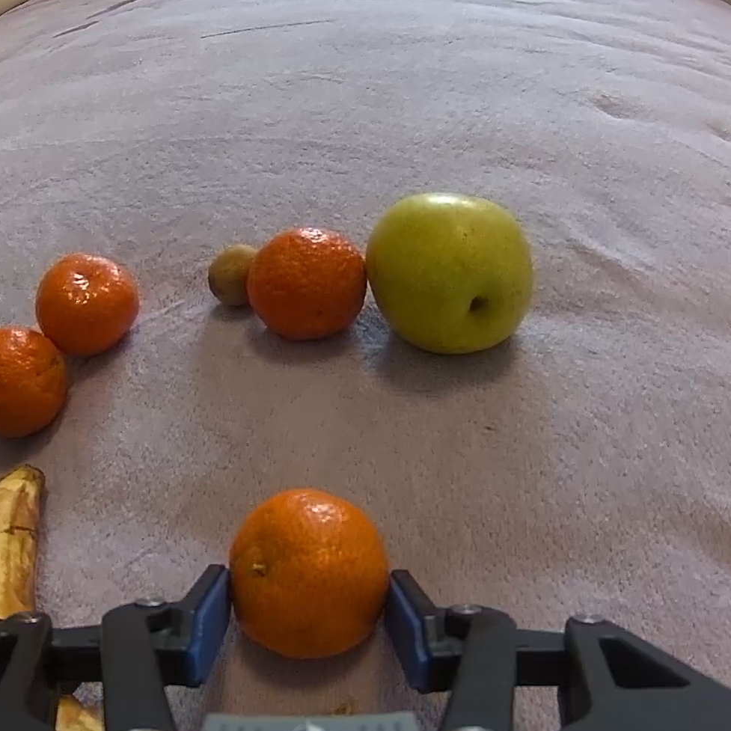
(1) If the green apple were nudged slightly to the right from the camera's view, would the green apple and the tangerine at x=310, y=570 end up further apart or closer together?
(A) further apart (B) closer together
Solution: (A)
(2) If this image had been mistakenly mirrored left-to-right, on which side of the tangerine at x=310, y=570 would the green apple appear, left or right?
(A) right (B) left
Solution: (B)
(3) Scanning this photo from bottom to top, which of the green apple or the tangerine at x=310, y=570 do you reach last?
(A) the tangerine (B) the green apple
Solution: (B)
